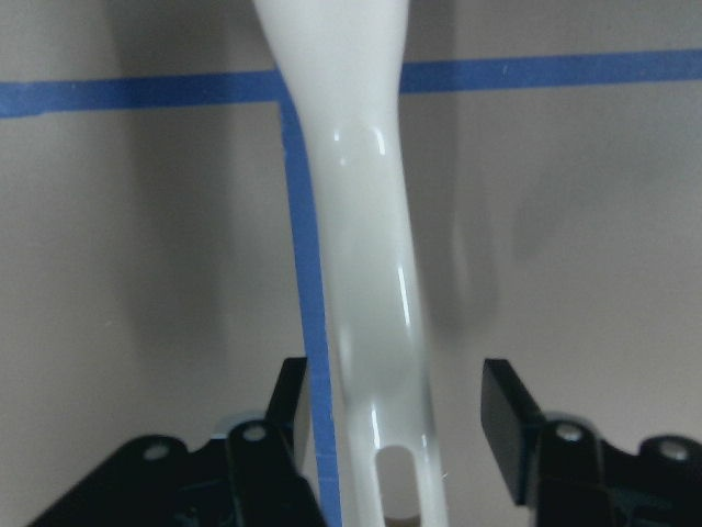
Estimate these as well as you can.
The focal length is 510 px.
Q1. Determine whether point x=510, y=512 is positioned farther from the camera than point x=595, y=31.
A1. Yes

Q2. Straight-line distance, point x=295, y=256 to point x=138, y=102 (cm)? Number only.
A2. 7.7

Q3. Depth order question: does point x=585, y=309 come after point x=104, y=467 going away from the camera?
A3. Yes

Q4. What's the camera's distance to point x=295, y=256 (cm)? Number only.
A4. 20.1

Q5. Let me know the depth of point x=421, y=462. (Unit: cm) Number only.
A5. 13.8

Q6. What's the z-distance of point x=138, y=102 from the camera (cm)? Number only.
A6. 17.4

